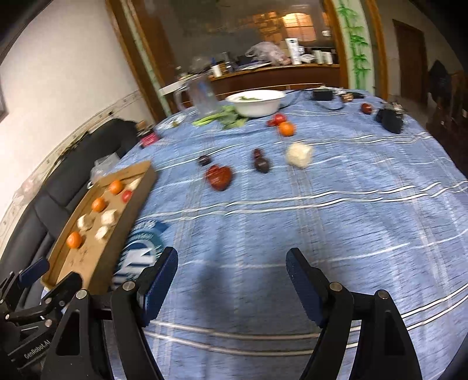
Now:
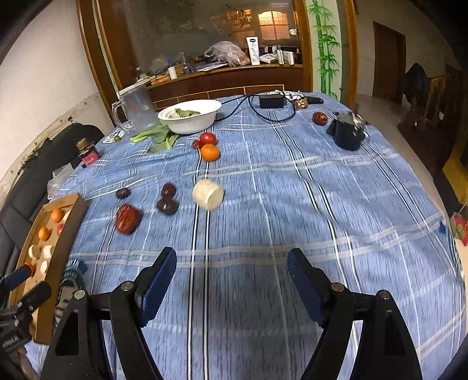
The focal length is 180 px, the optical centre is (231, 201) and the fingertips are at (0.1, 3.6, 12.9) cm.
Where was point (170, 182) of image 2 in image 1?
[258, 148]
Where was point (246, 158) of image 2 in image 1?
[318, 135]
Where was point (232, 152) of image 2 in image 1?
[305, 130]
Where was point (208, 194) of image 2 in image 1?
[305, 152]
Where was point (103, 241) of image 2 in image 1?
[190, 199]
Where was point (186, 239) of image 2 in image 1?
[289, 189]
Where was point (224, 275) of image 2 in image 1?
[331, 213]
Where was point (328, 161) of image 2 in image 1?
[382, 139]
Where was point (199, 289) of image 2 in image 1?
[313, 225]
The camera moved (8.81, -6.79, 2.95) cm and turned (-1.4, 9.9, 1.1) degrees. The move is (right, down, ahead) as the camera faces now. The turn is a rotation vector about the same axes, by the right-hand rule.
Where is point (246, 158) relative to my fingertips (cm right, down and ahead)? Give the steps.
Match in image 1: (318, 135)
Lens distortion: too large to triangulate
Depth ≈ 28.9 cm
Right of the camera ≈ 2.5 cm
Down from the camera ≈ -7.1 cm
Offset = (right, down, depth) − fingertips = (2.5, -7.1, 28.9) − (0.1, 3.6, 12.9) = (2.4, -10.7, 16.0) cm
Is that point where the fingertips would close? no
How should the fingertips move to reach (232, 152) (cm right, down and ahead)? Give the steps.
Match in image 1: (305, 130)
Lens distortion: too large to triangulate
Depth ≈ 30.9 cm
Right of the camera ≈ 0.3 cm
Down from the camera ≈ -8.8 cm
Offset = (right, down, depth) − fingertips = (0.3, -8.8, 30.9) − (0.1, 3.6, 12.9) = (0.2, -12.4, 18.0) cm
Is that point where the fingertips would close? no
